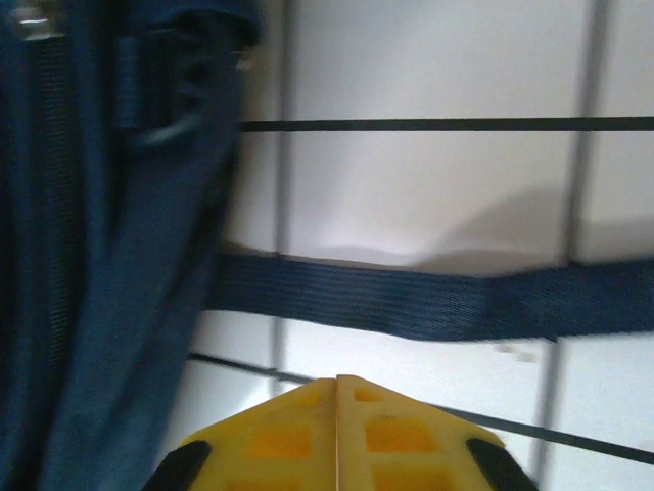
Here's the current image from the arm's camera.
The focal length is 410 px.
Query: Which side of the dark strap at (429, 303) do I nudge, right or left, so it ends up closer to the middle of the image?
Result: right
Query: If this photo were cut into a left photo and a right photo, which one, left or right, would the dark strap at (429, 303) mostly fit into?
Result: right
